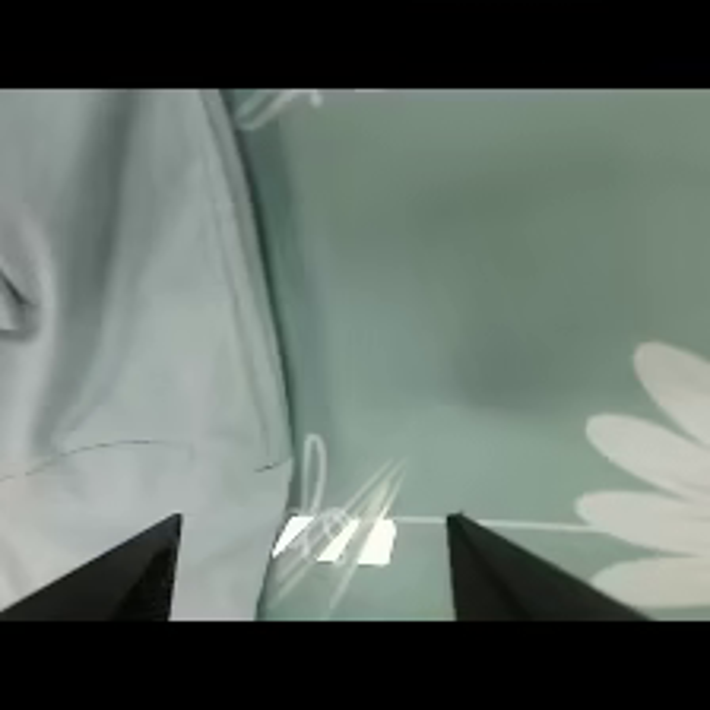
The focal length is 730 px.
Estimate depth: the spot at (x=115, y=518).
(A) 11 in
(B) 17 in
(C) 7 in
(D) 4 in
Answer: (A) 11 in
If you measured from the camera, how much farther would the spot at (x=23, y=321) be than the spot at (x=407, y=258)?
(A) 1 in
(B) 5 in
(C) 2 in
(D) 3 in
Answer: (D) 3 in
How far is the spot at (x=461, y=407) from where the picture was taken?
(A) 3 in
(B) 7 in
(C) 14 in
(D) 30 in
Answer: (B) 7 in
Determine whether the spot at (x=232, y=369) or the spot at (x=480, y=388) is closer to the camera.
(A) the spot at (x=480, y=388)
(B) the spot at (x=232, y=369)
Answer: (A) the spot at (x=480, y=388)
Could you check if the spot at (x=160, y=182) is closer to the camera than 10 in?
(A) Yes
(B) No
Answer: (A) Yes
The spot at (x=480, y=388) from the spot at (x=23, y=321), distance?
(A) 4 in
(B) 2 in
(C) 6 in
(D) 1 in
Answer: (C) 6 in
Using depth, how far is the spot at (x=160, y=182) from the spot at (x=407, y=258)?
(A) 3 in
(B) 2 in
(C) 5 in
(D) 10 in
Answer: (A) 3 in
